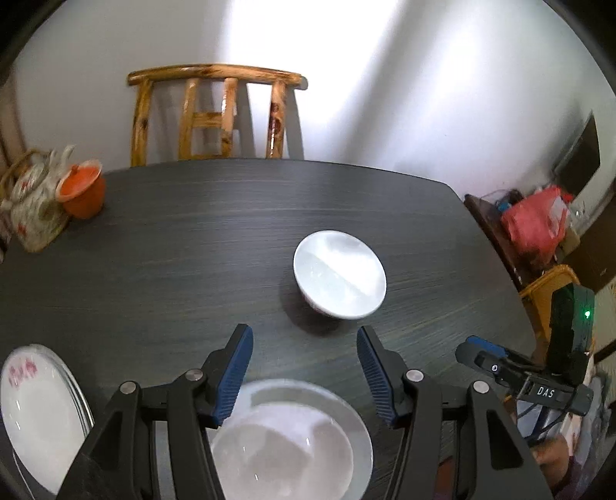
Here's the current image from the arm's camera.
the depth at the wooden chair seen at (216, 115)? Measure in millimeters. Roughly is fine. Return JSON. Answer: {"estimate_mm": 427}
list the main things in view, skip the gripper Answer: table, chair, white bowls, plates, orange cup, teapot, red bag
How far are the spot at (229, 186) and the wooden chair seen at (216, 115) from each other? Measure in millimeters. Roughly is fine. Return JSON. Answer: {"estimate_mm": 227}
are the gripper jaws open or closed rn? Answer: open
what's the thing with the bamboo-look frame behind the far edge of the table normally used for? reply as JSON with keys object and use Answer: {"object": "chair", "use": "sitting on"}
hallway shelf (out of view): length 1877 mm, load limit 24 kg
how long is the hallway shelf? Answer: 1877 mm
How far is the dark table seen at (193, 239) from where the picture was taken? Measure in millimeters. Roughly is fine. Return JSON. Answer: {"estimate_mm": 290}
